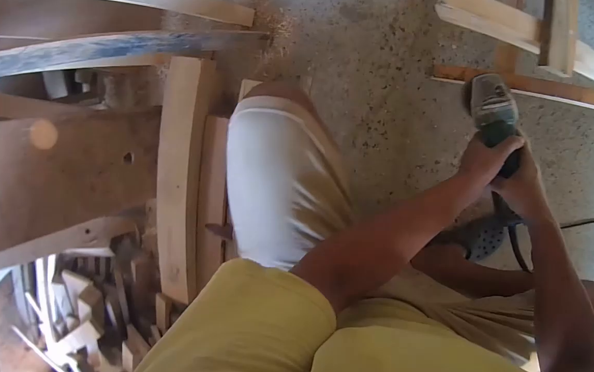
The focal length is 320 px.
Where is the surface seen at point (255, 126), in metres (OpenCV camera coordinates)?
(-0.050, -0.068, 0.371)

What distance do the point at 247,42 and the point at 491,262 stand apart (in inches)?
31.02

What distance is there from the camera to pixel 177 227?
0.710 meters

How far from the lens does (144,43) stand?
47.0cm

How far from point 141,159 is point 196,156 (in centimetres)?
16.8

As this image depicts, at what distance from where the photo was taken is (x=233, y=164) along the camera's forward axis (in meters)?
0.402

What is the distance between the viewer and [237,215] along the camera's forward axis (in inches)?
16.15

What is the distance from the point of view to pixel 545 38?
24.9cm

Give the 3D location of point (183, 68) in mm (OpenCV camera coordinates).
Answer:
(-247, -231, 615)

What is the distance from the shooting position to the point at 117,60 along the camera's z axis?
0.450 m

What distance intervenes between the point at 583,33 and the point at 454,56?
1.236 feet

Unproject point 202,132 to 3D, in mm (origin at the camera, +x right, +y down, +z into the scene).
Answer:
(-212, -111, 686)

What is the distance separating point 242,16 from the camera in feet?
2.083

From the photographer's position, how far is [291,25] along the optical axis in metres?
0.678

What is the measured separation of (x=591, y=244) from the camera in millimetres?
635
